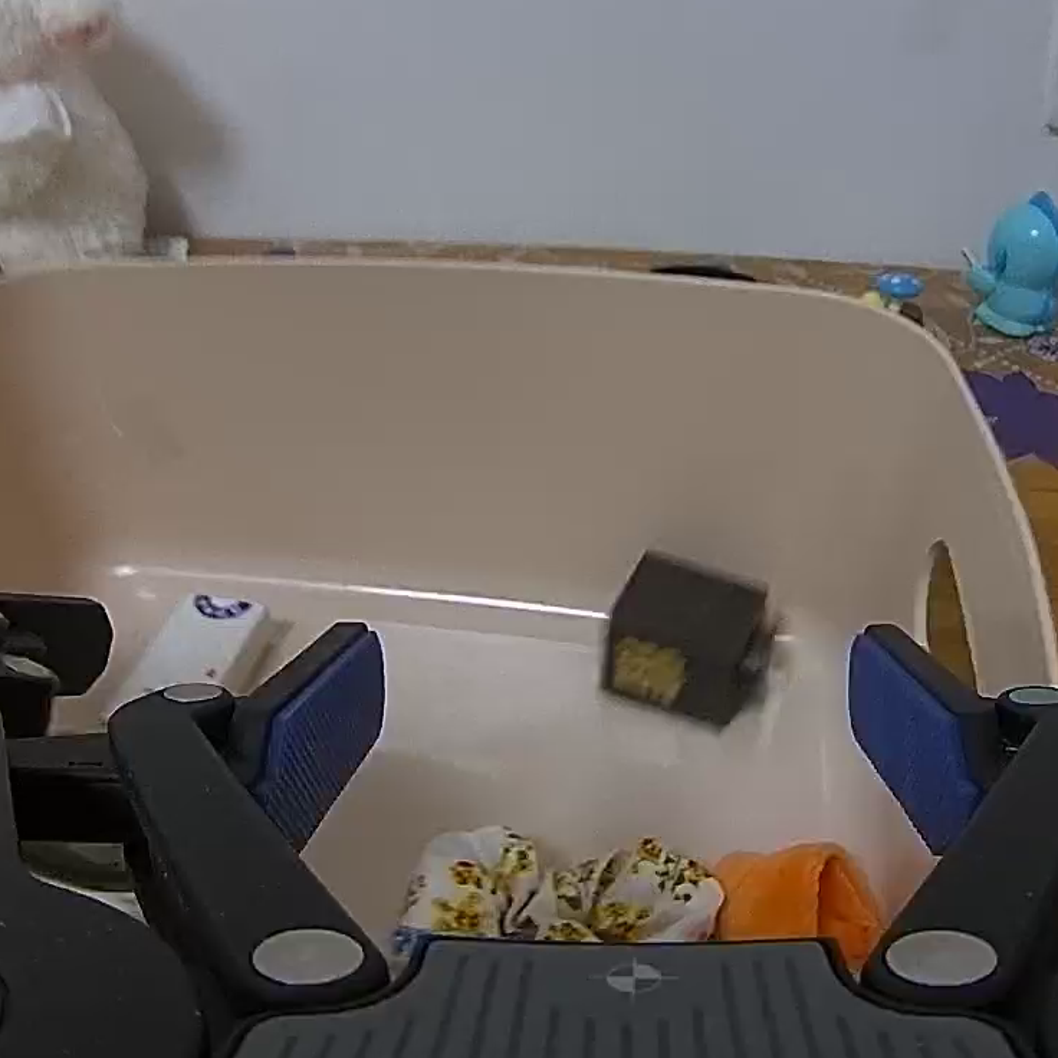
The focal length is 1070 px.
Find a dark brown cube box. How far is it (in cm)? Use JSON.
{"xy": [690, 637], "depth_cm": 30.0}
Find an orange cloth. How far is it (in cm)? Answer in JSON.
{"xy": [791, 891], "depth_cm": 23.1}
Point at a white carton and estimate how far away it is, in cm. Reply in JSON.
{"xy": [209, 640], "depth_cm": 31.1}
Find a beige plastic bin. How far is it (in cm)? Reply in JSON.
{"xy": [410, 321], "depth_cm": 30.5}
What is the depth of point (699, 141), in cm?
57.6
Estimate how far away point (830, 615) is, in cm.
31.6
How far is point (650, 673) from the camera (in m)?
0.304
